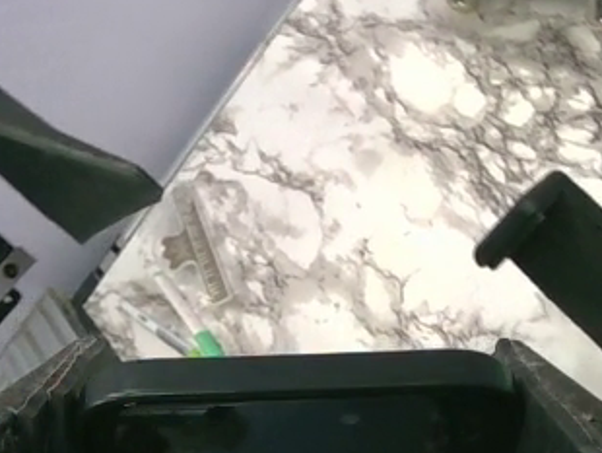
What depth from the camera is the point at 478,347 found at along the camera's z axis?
0.487 m

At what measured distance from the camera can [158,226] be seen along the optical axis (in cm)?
72.8

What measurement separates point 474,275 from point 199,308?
0.830 ft

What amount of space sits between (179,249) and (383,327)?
23.4 centimetres

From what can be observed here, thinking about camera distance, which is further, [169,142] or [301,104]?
[169,142]

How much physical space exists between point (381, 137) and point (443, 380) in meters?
0.511

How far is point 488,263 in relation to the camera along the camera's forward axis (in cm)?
24.4

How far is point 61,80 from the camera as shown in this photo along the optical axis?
710 mm

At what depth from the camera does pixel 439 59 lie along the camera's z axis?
60.6cm

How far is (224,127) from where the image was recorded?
29.10 inches

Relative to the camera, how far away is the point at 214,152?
2.403 feet

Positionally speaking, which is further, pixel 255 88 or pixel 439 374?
pixel 255 88

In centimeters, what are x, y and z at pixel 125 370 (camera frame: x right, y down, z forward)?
(-2.6, 2.1, 11.3)

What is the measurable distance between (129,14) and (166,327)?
0.291 meters

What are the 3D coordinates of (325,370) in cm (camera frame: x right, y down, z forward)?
(0.4, 2.1, 11.1)

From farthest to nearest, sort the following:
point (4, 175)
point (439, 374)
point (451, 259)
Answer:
point (451, 259) > point (4, 175) > point (439, 374)

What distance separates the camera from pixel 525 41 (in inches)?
22.13

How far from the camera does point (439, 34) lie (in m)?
0.617

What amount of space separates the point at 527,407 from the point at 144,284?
2.060 ft

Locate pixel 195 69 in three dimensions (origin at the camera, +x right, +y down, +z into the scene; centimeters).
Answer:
(-10.6, -15.8, 77.9)

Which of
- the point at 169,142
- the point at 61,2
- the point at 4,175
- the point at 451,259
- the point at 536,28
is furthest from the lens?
the point at 169,142

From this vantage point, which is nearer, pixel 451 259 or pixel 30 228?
pixel 451 259
